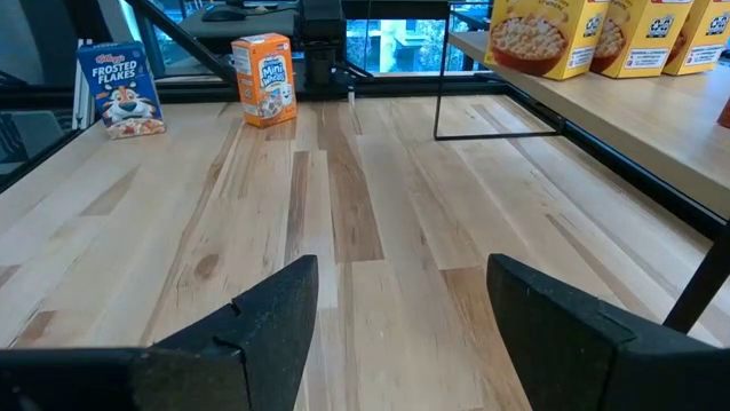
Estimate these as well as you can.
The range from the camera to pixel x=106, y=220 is 0.376 m.
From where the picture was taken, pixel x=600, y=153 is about 0.508 m away.
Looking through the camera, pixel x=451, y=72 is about 0.777 m away.
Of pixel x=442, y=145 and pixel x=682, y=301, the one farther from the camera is pixel x=442, y=145.
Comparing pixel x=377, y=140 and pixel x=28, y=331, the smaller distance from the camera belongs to pixel x=28, y=331.
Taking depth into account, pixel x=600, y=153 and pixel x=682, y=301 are 0.402 m apart.
